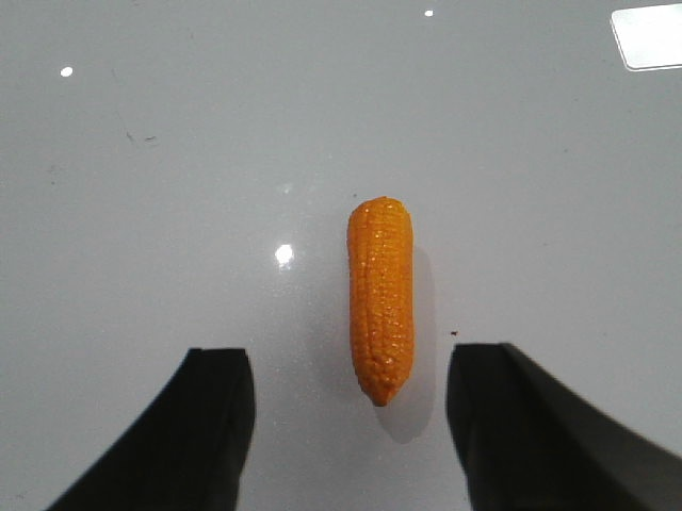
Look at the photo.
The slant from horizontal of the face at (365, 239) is 20°.
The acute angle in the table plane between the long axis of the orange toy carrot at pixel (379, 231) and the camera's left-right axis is 89°.
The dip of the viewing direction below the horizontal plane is 60°.
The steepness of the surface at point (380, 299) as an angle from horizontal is 6°.
